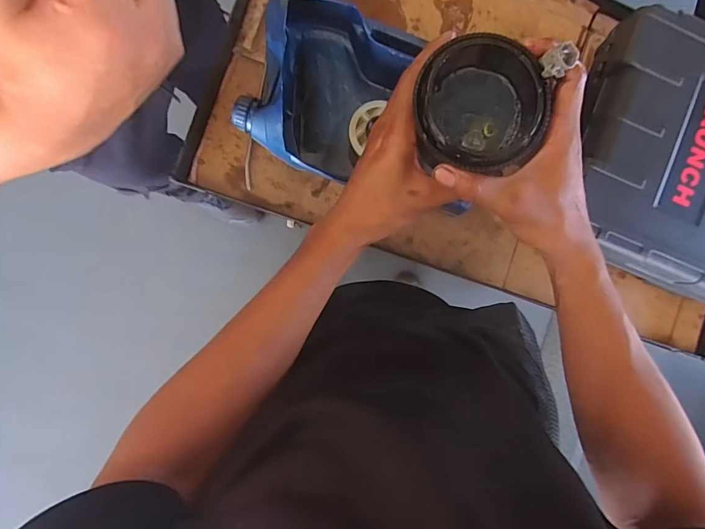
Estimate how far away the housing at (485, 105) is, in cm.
34.4
